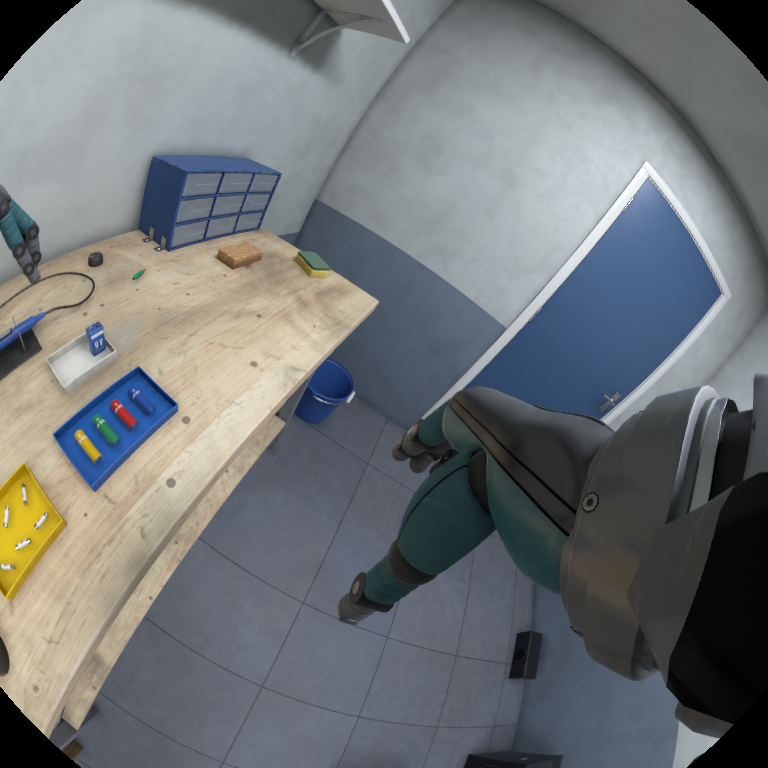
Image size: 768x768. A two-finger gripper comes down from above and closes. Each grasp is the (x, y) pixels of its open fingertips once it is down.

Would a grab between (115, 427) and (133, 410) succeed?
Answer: Yes

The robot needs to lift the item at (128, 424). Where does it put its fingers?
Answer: [[115, 426], [133, 410]]

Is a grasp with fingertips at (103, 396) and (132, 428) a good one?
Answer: No

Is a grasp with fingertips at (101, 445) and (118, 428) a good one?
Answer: Yes

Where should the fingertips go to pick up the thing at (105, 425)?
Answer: [[97, 442], [116, 424]]

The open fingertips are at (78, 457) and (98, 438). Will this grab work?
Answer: Yes

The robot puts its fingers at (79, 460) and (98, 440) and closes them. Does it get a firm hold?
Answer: Yes

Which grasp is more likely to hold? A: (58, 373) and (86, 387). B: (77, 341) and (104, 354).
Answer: B

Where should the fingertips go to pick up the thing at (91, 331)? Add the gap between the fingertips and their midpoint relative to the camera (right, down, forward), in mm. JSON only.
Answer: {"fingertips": [[82, 358], [117, 338]], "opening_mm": 65, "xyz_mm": [-404, -52, 278]}

